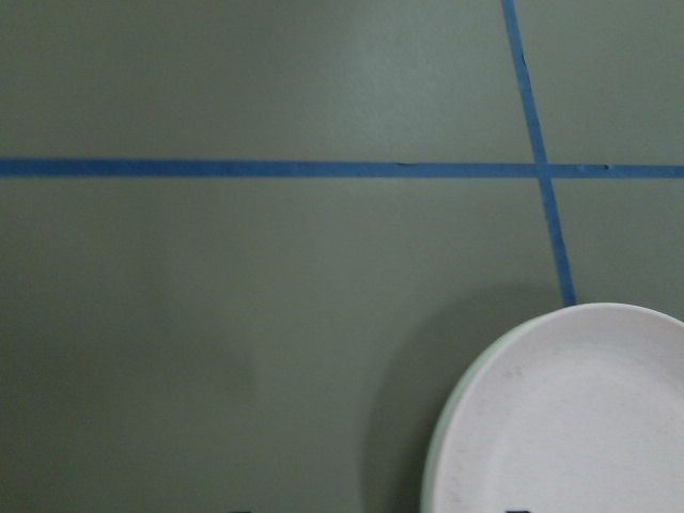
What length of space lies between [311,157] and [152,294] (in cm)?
11.9

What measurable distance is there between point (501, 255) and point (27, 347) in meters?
0.267

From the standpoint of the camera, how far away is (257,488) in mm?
249

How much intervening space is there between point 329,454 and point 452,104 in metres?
0.229

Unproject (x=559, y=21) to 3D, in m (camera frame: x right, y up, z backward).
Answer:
(0.159, 0.174, -0.363)

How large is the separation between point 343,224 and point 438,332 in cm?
8.4

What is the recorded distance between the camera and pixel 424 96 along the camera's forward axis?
32.4cm

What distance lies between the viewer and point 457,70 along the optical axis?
1.096 feet

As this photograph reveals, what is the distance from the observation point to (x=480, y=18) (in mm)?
347

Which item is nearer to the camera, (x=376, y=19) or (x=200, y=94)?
(x=200, y=94)

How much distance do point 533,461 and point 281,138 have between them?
230mm

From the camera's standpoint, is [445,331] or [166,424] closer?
[166,424]

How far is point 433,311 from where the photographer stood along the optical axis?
293 millimetres

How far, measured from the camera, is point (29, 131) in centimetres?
26.2

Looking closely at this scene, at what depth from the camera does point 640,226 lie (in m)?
0.342

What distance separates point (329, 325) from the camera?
27.7cm

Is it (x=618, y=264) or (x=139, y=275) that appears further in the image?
(x=618, y=264)

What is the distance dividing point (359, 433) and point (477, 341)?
0.088m

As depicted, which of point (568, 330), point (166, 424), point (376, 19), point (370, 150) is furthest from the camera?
point (376, 19)

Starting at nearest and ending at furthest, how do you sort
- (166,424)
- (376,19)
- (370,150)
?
1. (166,424)
2. (370,150)
3. (376,19)

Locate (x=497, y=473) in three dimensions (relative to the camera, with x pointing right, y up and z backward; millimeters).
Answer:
(82, -113, -262)

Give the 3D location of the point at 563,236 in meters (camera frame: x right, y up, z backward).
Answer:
(0.145, 0.015, -0.326)

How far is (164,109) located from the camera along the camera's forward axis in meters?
0.281
